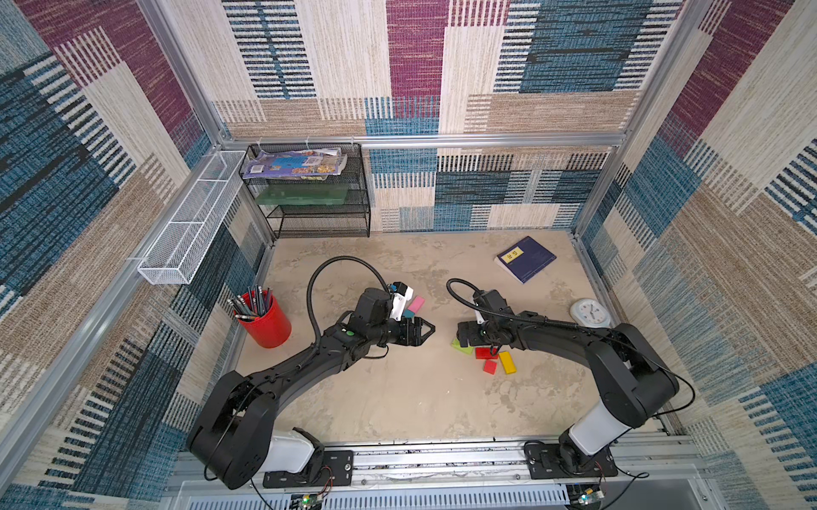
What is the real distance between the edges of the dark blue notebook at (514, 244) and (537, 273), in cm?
13.2
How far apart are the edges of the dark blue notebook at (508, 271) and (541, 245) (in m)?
0.180
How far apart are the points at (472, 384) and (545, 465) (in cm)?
23.7
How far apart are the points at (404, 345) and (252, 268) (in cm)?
71.6
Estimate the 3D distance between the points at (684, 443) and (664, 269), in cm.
43.4
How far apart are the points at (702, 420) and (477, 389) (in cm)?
51.8
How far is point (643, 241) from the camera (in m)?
0.934
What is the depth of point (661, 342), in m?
0.878
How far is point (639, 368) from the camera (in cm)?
49.8
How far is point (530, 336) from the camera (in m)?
0.642
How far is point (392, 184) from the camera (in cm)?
111.0
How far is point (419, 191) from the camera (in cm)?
113.2
